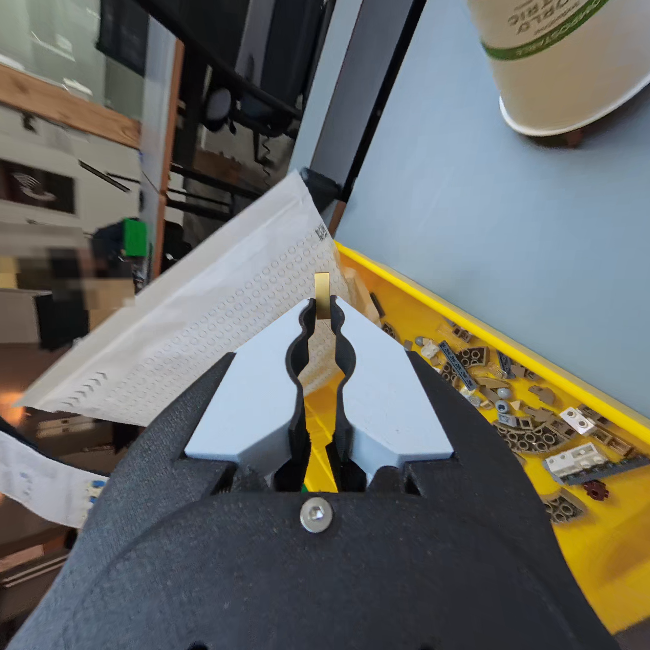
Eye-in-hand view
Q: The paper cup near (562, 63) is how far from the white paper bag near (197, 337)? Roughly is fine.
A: 28cm
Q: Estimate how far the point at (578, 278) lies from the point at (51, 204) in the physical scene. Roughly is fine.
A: 476cm
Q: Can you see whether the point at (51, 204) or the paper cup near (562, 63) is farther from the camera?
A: the point at (51, 204)
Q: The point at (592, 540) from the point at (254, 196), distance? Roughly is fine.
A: 205cm
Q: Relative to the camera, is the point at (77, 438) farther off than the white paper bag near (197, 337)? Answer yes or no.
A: yes
